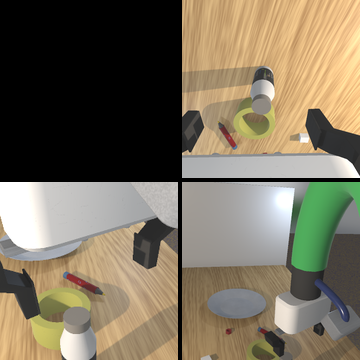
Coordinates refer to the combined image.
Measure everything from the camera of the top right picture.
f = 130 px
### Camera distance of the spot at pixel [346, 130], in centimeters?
The spot at pixel [346, 130] is at a depth of 40.6 centimeters.

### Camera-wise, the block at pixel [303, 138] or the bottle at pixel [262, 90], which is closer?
Comparing the block at pixel [303, 138] with the bottle at pixel [262, 90], the nearer to the camera is the bottle.

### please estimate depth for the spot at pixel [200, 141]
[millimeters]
The spot at pixel [200, 141] lies at roughly 422 millimeters from the camera.

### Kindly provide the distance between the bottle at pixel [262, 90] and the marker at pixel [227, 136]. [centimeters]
The estimated distance from the marker at pixel [227, 136] to the bottle at pixel [262, 90] is 25.3 centimeters.

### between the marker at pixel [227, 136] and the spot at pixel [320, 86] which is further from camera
Of the marker at pixel [227, 136] and the spot at pixel [320, 86], the camera is farther from the marker at pixel [227, 136].

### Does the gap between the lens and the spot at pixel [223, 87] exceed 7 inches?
Yes.

